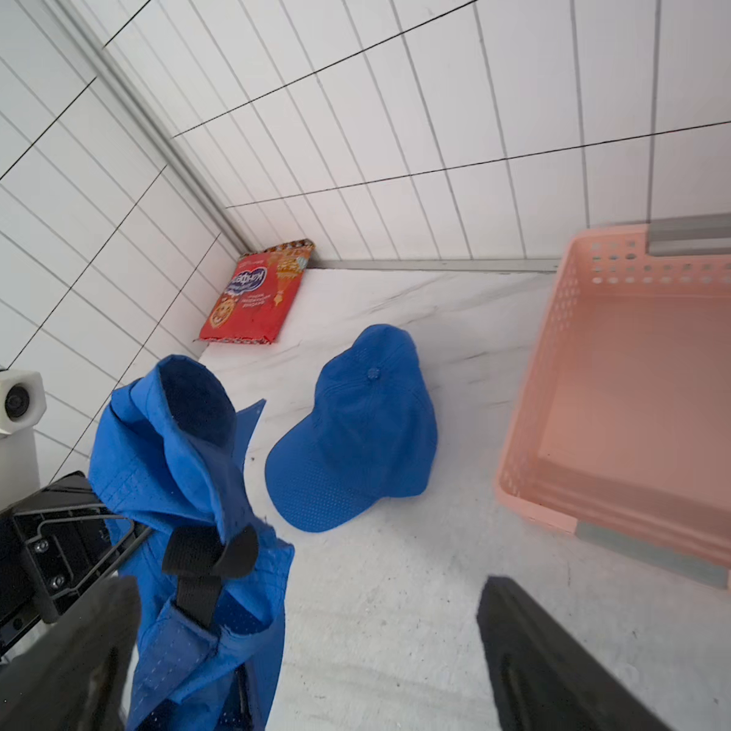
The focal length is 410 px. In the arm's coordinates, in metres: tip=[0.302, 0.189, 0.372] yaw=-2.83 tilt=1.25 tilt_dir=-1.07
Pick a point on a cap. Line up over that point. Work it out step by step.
Cap: pixel (181, 455)
Spot straight below the gripper: (531, 720)
Gap right in the image ≈ -0.084 m
Gap up in the image ≈ 0.073 m
Image right, in the arm's axes = (cos(yaw), sin(yaw)) = (cos(-2.83), sin(-2.83)) = (-0.952, -0.307)
Image up, in the arm's axes = (-sin(yaw), cos(yaw)) = (0.307, -0.952)
Move = gap right × image right + gap up × image up = -0.084 × (-0.952, -0.307) + 0.073 × (0.307, -0.952) = (0.102, -0.044) m
Target = tip + move = (0.302, 0.189) + (0.102, -0.044) = (0.404, 0.145) m
Distance to move = √(0.102² + (-0.044)²) = 0.111 m
Lined up to begin with (within 0.02 m)? 0.111 ≥ 0.02, so no
